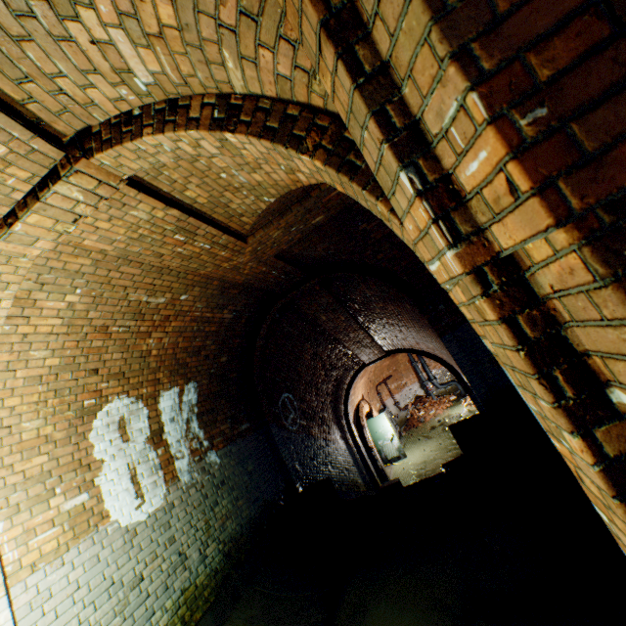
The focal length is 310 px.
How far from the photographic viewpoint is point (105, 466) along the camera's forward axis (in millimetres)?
3844

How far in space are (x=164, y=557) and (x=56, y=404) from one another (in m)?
2.34

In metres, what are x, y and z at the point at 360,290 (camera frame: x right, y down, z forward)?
(1.18, -0.57, 7.80)

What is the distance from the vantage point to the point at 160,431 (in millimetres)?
4738

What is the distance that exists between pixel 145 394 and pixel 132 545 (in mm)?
1826

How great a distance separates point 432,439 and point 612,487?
15221mm

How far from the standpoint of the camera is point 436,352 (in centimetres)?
1023

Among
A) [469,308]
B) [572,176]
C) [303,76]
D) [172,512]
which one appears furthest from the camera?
[172,512]

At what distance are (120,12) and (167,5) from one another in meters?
0.25

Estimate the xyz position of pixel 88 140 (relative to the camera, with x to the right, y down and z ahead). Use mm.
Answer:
(-1514, -1165, 2111)

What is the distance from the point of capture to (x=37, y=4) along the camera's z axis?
142 centimetres

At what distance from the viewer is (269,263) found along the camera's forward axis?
5320 mm

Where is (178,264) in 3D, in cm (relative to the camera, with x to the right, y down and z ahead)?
(-173, -62, 402)

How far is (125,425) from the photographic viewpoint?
425 centimetres

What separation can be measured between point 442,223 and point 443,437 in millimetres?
15653

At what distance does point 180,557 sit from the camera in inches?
163

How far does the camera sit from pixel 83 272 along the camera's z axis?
329cm

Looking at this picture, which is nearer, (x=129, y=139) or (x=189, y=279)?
(x=129, y=139)

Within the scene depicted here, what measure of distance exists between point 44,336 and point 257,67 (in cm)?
340

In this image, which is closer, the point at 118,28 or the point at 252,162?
the point at 118,28

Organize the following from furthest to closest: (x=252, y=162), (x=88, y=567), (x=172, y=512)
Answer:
(x=172, y=512)
(x=88, y=567)
(x=252, y=162)

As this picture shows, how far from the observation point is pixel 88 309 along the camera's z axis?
358 centimetres

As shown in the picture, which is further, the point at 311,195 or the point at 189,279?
the point at 189,279
